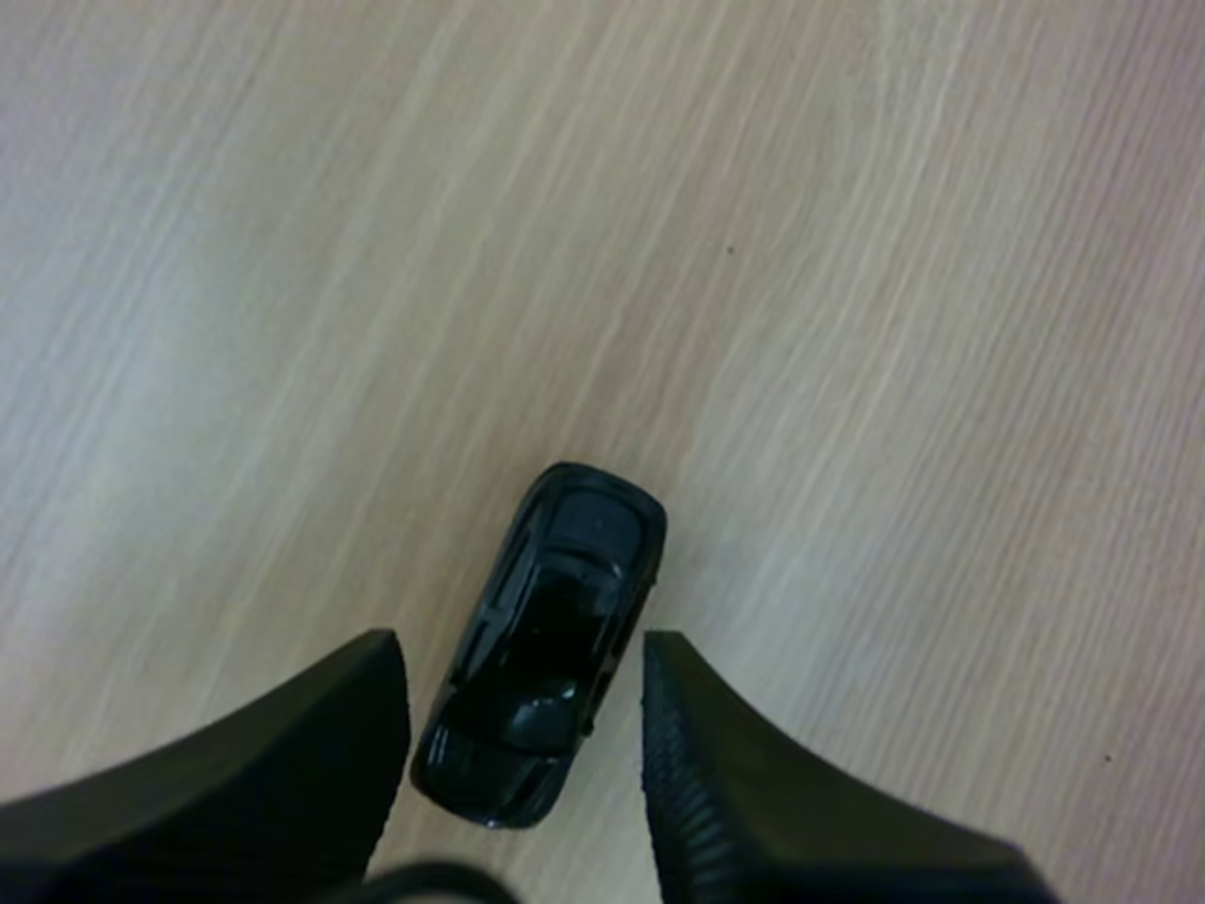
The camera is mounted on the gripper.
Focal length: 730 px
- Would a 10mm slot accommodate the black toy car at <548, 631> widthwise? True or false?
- False.
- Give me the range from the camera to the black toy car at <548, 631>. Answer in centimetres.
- Depth: 12.6cm.
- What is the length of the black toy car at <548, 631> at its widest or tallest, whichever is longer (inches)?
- It's 2.6in long.
